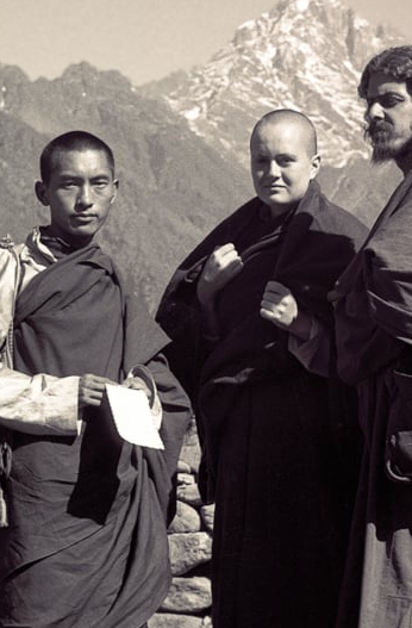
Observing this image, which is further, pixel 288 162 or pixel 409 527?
pixel 288 162

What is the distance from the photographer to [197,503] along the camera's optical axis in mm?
7648

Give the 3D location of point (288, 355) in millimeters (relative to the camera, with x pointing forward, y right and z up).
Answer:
(4126, 286, -143)

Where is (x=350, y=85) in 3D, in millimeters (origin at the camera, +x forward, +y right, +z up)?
(14145, 1721, 2721)

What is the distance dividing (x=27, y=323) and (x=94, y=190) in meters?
0.49

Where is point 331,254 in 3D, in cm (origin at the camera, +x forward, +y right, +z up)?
(411, 43, 21)

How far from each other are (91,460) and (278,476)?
2.27ft

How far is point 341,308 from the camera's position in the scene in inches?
146

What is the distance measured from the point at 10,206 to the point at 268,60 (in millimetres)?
4806

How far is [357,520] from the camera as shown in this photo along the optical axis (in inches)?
144

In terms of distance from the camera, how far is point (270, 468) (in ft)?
13.5

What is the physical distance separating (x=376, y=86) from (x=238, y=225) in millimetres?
898

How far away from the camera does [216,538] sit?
14.2ft

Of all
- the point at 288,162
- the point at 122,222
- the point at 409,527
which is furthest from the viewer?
the point at 122,222

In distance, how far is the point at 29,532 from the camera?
3.70 m

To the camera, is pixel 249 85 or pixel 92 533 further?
pixel 249 85

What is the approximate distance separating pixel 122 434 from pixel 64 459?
296mm

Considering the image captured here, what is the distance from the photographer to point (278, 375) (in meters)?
4.16

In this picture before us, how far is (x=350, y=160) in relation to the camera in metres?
12.5

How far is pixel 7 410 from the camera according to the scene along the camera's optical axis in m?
3.63

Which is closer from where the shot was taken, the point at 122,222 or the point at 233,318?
the point at 233,318

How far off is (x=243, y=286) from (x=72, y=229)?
2.26ft

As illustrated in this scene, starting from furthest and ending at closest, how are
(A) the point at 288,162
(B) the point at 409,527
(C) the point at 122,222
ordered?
1. (C) the point at 122,222
2. (A) the point at 288,162
3. (B) the point at 409,527
